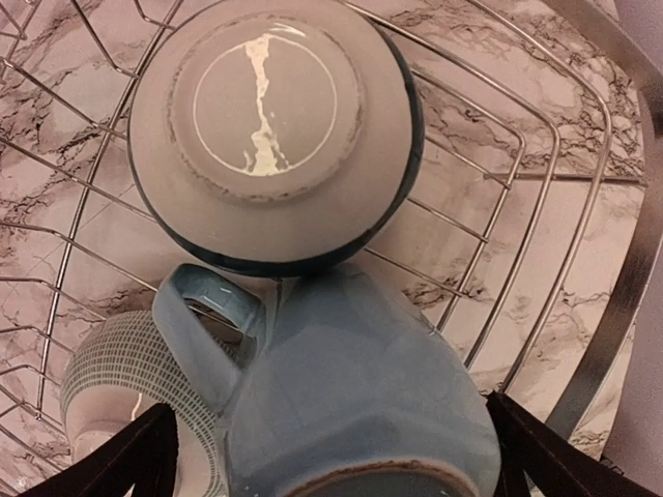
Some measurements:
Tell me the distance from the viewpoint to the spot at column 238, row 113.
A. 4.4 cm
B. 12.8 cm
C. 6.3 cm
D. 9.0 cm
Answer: D
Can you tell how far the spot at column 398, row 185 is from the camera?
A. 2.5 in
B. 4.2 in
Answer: B
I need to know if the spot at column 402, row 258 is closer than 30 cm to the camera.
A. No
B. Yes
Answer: B
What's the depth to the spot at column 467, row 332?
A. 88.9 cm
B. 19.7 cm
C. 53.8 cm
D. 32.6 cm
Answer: B
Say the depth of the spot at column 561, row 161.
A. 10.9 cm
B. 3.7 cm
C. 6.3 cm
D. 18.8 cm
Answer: D
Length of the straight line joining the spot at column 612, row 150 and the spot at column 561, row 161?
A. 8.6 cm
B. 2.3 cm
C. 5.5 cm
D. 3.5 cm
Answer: C
